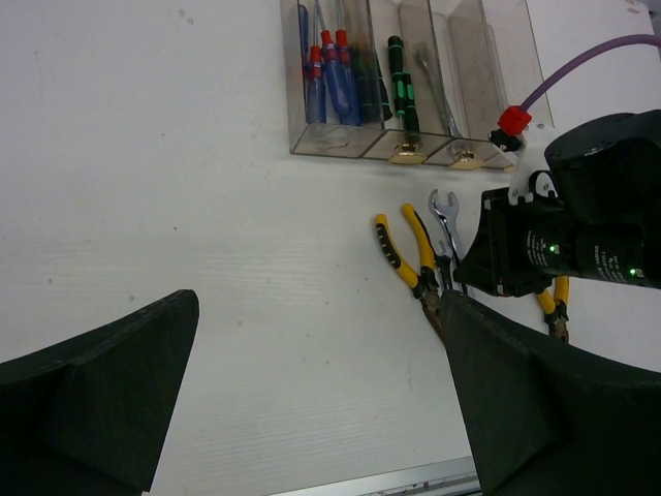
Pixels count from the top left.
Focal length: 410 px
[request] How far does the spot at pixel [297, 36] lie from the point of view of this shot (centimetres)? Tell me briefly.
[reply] Roughly 41.3 centimetres from the viewpoint.
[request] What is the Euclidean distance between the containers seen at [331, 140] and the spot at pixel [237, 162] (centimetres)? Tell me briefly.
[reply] roughly 9.3 centimetres
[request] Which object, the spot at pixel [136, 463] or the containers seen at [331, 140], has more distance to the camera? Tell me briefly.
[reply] Farther: the containers seen at [331, 140]
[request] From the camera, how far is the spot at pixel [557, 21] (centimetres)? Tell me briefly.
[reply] Roughly 62.2 centimetres from the viewpoint.
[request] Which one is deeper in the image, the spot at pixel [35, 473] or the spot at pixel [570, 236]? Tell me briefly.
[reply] The spot at pixel [570, 236] sits farther back.
